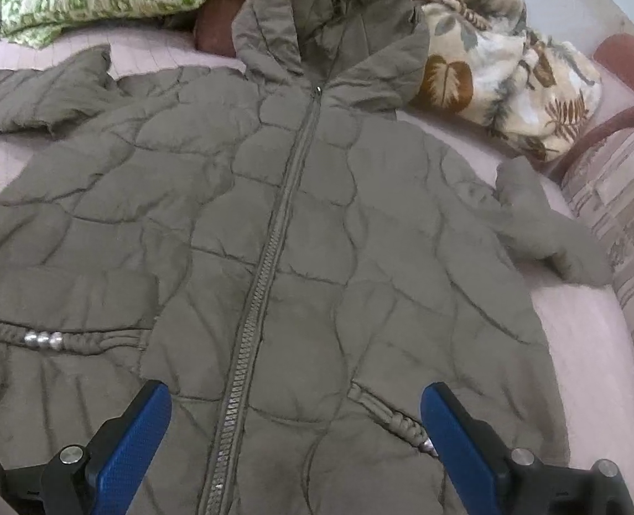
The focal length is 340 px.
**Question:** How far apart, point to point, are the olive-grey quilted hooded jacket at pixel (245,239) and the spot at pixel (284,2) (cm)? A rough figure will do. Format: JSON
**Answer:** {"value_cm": 37}

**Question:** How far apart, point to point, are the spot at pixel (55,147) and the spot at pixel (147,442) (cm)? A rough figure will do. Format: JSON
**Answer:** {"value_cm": 30}

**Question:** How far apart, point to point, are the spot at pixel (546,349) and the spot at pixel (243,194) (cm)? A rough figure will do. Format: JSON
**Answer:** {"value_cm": 30}

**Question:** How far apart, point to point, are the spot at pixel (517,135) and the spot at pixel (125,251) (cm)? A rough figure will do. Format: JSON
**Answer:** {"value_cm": 68}

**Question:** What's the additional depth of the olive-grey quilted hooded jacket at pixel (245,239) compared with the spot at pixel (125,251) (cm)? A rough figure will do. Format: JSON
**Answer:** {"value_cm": 4}

